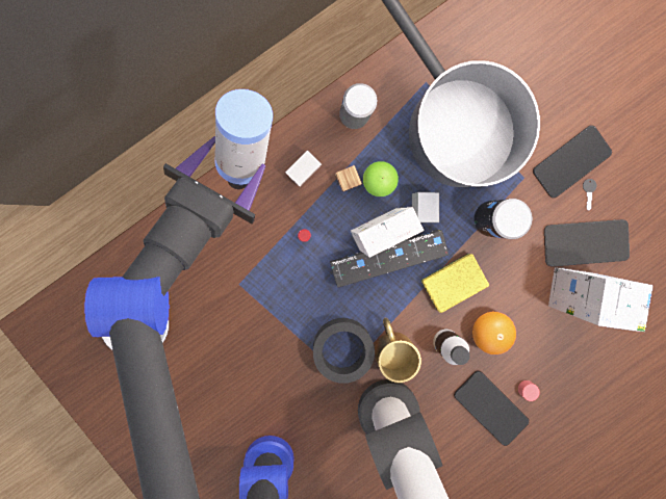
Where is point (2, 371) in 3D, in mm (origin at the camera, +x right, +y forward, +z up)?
(-905, 1692, -336)

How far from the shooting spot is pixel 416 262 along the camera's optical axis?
105.0 cm

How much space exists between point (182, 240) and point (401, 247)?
456 mm

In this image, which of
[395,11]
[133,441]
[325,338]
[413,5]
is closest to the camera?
[133,441]

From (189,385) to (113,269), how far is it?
0.244m

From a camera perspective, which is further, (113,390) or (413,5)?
(413,5)

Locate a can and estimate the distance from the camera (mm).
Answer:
(503, 218), 965 mm

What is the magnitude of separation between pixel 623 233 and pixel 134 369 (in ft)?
2.903

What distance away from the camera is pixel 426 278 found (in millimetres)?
1078

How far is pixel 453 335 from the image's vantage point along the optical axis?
104.0 centimetres

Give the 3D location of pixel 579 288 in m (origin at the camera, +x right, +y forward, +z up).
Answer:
(0.410, 0.986, -0.065)

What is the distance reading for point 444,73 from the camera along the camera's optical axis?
95.5 cm

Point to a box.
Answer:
(389, 258)

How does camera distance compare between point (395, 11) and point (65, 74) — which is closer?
point (395, 11)

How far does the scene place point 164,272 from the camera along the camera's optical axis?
2.260 ft

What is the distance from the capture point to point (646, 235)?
3.608ft

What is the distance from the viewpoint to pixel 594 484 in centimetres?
112.4

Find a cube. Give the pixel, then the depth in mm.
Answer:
(348,178), 1041 mm

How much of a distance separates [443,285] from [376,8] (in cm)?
95.4

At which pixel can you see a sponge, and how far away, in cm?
[455,283], 106.6 cm

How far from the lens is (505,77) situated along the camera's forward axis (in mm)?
988
